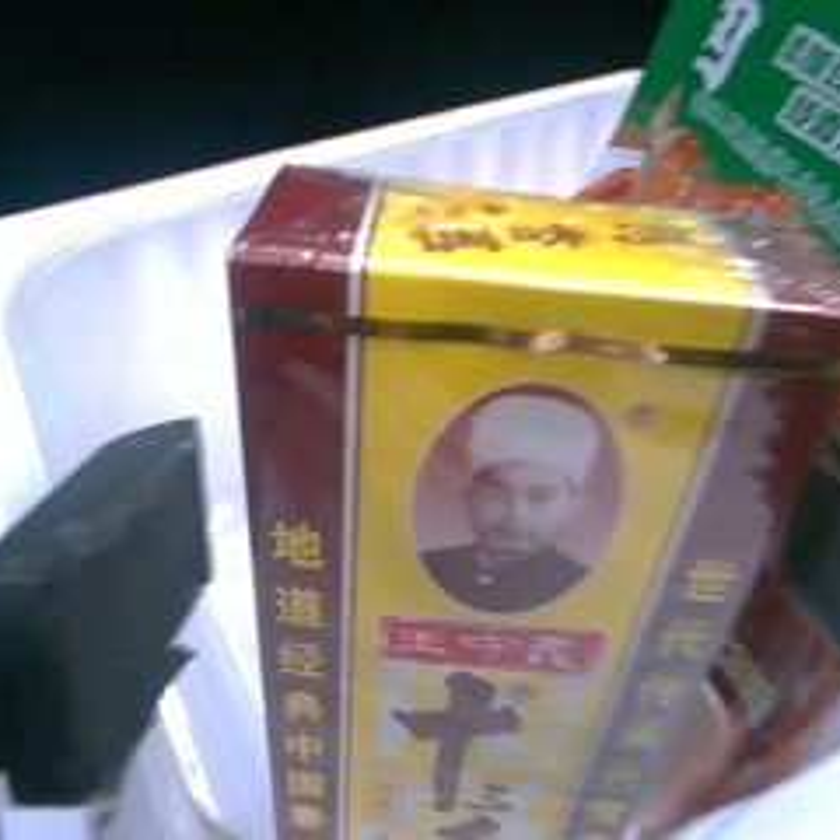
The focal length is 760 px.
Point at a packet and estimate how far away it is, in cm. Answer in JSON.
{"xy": [547, 372], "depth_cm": 7.3}
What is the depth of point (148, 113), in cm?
106.8
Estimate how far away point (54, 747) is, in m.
0.067
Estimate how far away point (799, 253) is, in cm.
6.6
